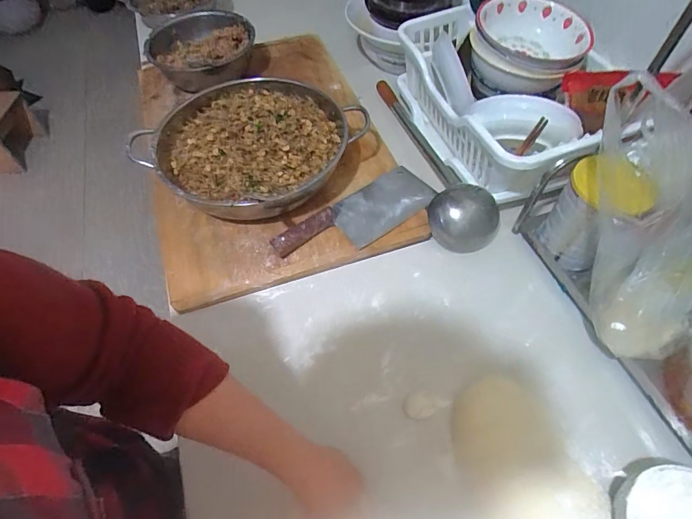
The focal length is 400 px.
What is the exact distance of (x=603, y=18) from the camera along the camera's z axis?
1038mm

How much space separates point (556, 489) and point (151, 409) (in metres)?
0.413

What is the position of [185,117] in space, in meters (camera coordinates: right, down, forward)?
(-0.306, -0.272, 0.755)

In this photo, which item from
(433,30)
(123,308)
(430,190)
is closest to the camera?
(123,308)

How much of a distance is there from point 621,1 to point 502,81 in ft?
2.165

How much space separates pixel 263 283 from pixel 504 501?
42.0 cm

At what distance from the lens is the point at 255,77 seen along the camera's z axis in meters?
0.778

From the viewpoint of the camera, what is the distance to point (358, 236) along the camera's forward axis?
63.8 cm

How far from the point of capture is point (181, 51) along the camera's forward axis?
959 mm

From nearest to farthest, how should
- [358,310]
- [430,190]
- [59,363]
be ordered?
[59,363], [358,310], [430,190]

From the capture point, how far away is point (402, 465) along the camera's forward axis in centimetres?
48.2

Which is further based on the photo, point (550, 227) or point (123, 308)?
point (550, 227)

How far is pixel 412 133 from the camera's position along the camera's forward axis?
33.46 inches

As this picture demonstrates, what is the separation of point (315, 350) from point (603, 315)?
0.373 meters

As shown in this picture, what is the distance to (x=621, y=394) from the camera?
514 mm

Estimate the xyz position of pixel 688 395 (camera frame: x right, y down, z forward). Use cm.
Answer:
(40.2, 15.9, 46.4)

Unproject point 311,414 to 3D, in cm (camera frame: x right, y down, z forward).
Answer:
(-4.5, 20.2, 51.5)

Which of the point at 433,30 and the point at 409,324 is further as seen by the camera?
the point at 433,30

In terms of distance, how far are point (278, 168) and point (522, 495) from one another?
589 millimetres

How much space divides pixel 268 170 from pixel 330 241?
18.5 cm

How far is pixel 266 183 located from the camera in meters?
0.698

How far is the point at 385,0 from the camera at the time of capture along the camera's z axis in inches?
33.50
